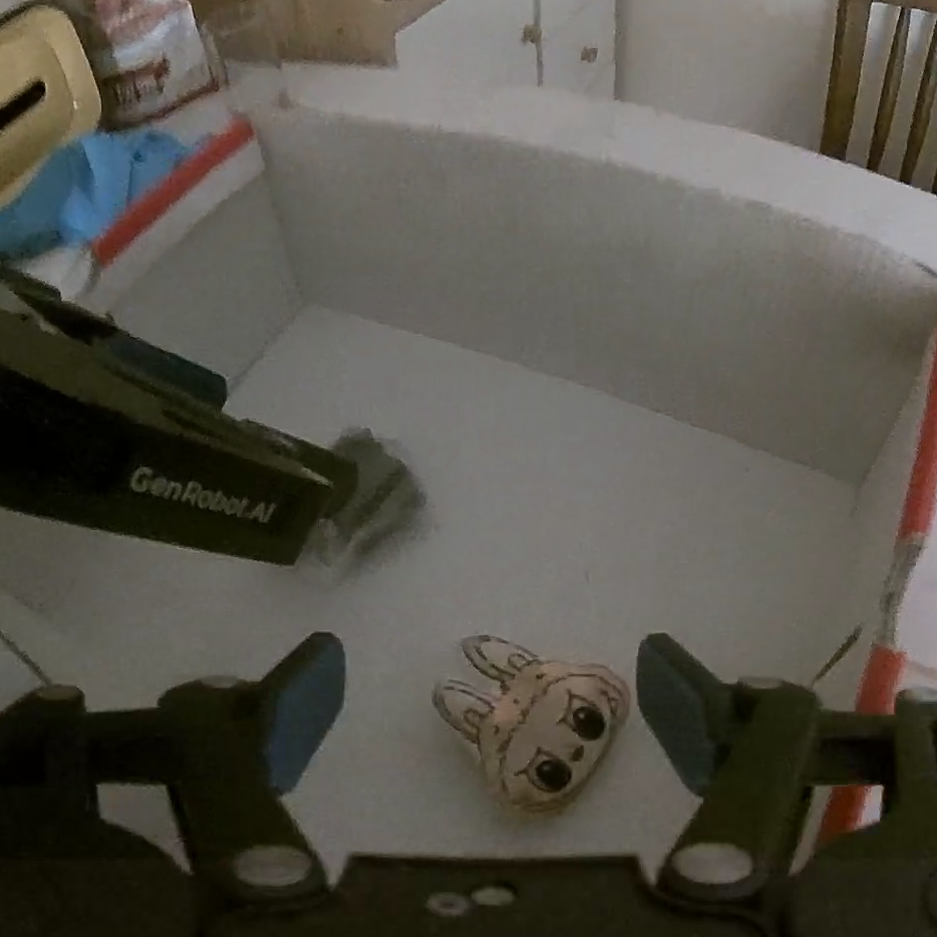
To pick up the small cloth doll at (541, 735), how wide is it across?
Approximately 4.3 centimetres.

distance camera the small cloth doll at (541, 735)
Its depth is about 20.2 centimetres.

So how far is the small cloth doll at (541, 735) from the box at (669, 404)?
My estimate is 14.5 centimetres.

